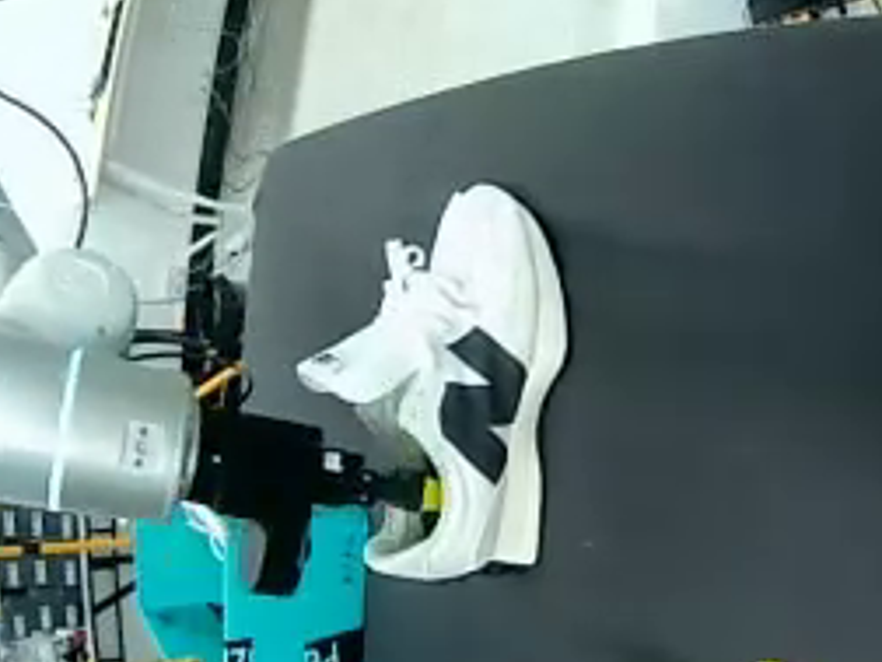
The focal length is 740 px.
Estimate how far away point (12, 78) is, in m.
2.589
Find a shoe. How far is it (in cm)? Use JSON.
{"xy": [467, 383], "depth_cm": 49.7}
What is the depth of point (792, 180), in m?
0.374
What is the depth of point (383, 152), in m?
0.714
